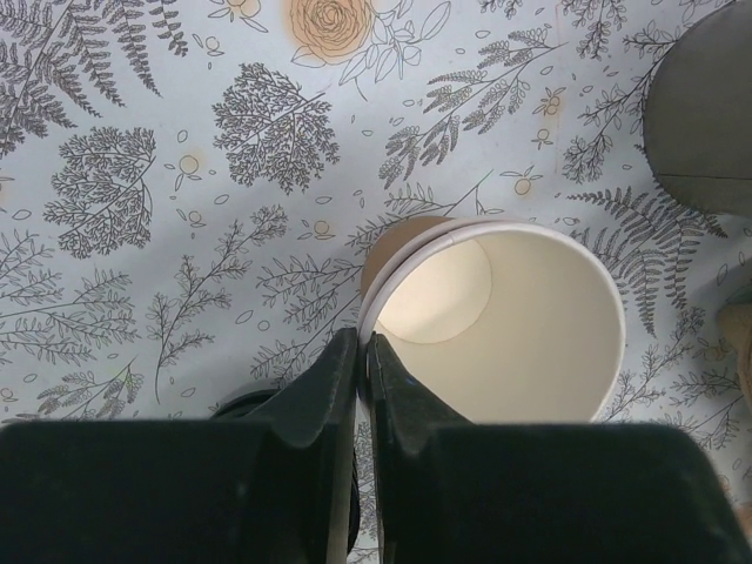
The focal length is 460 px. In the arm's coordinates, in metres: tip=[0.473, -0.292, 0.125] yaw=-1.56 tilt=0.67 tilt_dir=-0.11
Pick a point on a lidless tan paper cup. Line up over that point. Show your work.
Lidless tan paper cup: at (499, 311)
Going straight down, the gripper lands at: (347, 280)
Offset right in the picture ≈ 0.070 m
Offset up in the picture ≈ -0.008 m
Picture right, in the arm's axes = (cos(yaw), sin(yaw)) = (cos(-1.56), sin(-1.56)) = (0.011, -1.000)
Picture up, in the arm's axes = (-sin(yaw), cos(yaw)) = (1.000, 0.011)
Move = offset right * picture right + offset up * picture up = 0.070 * (0.011, -1.000) + (-0.008) * (1.000, 0.011) = (-0.007, -0.070) m
New position = tip + move = (0.473, -0.292) + (-0.007, -0.070) = (0.466, -0.362) m
Length of the move = sqrt((-0.007)^2 + (-0.070)^2) = 0.070 m
Lined up before moving (within 0.02 m)? 0.070 >= 0.02, so no
